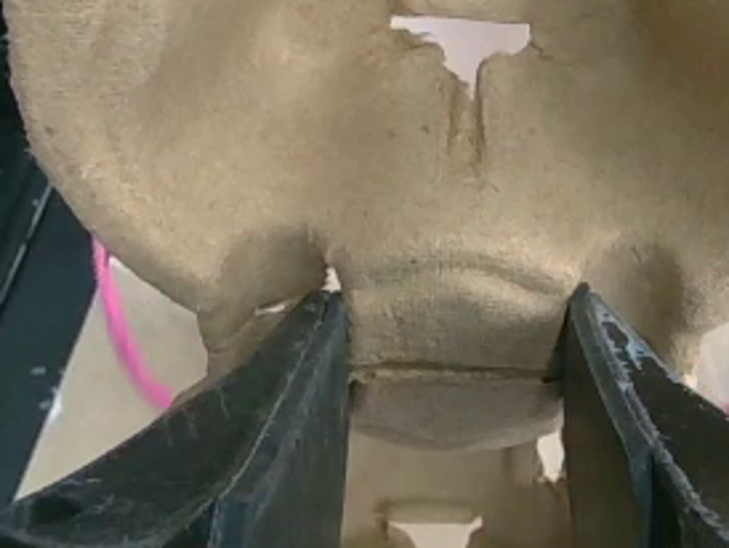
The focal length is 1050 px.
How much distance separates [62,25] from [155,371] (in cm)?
44.4

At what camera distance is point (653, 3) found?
5.64 inches

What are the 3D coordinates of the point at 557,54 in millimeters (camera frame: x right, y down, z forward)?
(29, -32, 151)

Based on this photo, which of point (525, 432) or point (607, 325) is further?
point (525, 432)

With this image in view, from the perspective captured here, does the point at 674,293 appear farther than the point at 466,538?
No

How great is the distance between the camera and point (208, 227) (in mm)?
138

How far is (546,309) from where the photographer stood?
140 mm

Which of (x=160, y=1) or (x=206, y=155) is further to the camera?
(x=206, y=155)

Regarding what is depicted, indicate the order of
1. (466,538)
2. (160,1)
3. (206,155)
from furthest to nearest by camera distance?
(466,538) → (206,155) → (160,1)

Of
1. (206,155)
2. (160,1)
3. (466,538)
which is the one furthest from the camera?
(466,538)

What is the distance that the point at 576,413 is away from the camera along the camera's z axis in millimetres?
129

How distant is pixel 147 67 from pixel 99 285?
442mm

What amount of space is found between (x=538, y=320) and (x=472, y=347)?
10mm

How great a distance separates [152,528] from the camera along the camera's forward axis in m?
0.07

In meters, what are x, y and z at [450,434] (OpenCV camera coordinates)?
(0.013, 0.023, 0.155)

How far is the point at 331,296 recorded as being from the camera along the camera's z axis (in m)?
0.14

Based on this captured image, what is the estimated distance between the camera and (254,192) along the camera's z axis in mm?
143

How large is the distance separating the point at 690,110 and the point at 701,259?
21mm

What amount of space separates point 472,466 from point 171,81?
0.08m

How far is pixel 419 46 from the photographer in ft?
0.50

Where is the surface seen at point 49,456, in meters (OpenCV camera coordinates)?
(-0.148, 0.086, 0.521)

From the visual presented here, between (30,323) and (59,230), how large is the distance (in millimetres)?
50

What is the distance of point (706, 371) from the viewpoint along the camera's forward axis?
0.66 meters
